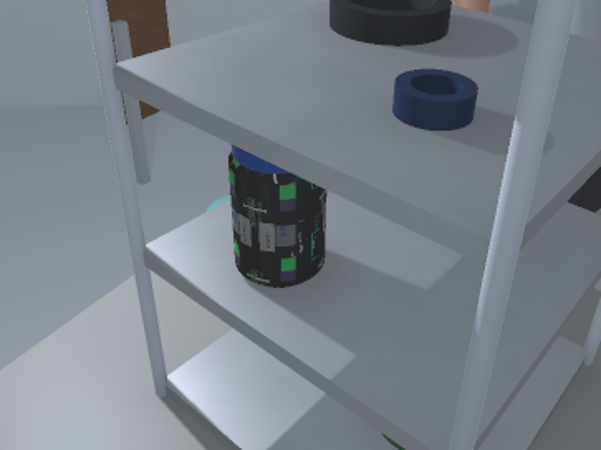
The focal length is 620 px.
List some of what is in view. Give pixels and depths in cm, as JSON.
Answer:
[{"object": "jar", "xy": [275, 222], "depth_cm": 44.5}]

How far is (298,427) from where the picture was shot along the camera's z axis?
57.7 centimetres

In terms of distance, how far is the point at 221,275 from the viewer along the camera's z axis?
50.2 centimetres

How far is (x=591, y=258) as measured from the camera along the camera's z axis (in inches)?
20.24

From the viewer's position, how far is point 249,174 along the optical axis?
0.432 meters

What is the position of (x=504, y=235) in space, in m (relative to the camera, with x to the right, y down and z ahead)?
(0.086, 0.005, 0.259)

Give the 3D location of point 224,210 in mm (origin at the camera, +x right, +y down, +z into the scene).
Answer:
(-69, -13, 574)

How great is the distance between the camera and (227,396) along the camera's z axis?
60.7cm

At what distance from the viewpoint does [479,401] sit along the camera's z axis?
320 mm

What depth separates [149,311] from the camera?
563mm

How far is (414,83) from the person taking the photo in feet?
1.247
